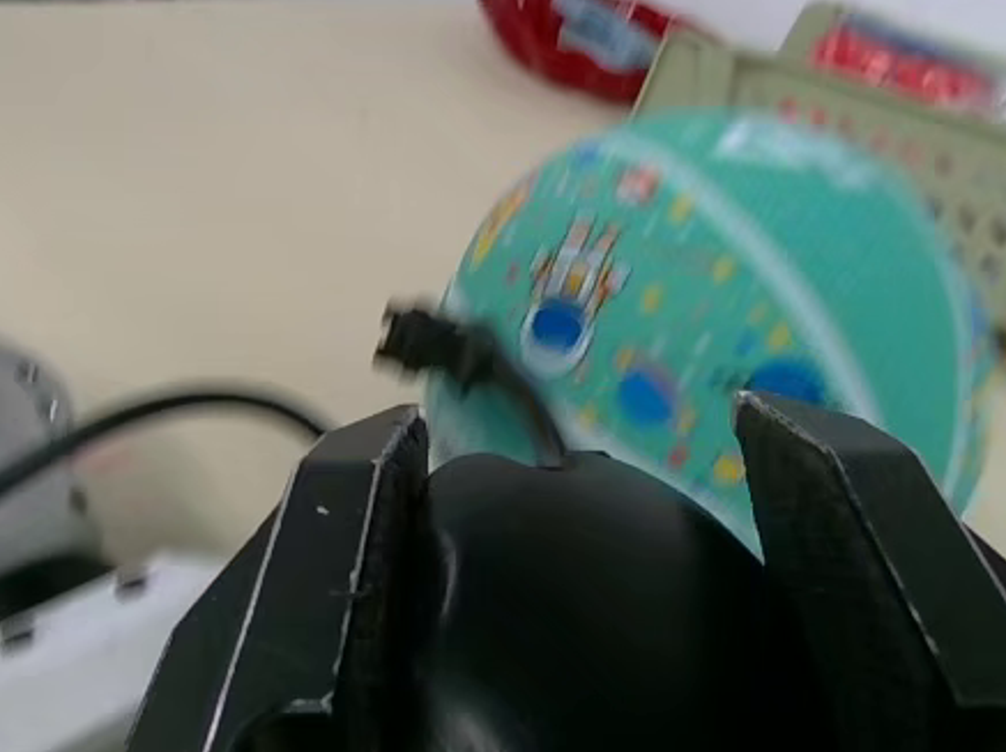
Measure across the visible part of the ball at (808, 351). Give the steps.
Actual span ≈ 14.9 cm
Endpoints: (519, 182), (981, 453)
Apparent span = √((981 - 519)² + (453 - 182)²) = 536 px
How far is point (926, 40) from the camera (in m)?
0.622
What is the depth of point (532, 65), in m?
0.720
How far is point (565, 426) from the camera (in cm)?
22.1
